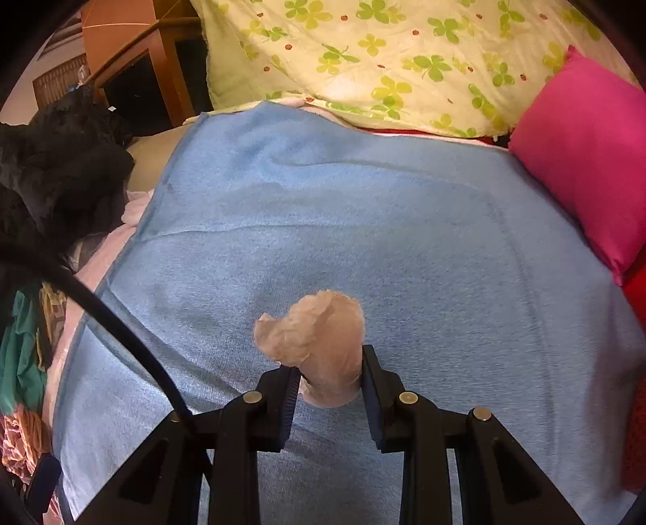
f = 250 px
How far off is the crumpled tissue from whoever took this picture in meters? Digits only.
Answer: 0.096
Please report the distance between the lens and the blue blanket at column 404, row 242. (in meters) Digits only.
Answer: 0.227
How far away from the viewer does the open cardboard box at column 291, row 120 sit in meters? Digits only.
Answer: No open cardboard box visible.
